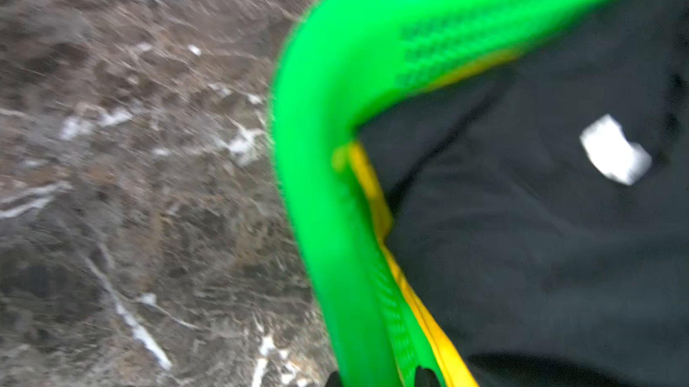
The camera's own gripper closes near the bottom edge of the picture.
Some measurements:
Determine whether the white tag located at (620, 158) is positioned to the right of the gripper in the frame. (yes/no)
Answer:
Yes.
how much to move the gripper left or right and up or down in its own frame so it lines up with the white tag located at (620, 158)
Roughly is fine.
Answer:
14 cm right, then 4 cm up.
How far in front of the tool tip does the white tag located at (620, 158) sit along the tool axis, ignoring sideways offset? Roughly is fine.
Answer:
10 cm.
